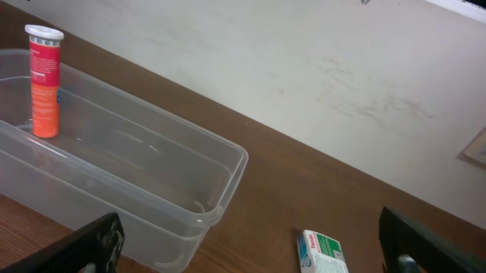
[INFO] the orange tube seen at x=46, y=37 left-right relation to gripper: Left.
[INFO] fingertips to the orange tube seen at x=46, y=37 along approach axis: 21.8 centimeters.
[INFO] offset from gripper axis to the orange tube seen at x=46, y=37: 21.7 centimeters to the left and 5.8 centimeters up.
